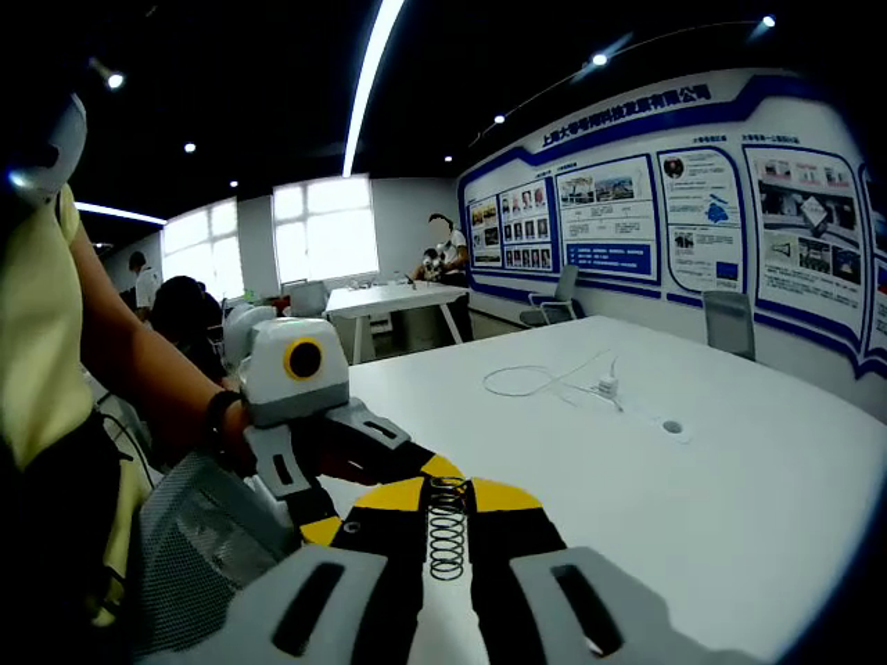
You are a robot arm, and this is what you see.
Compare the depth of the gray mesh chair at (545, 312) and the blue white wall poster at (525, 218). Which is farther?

blue white wall poster

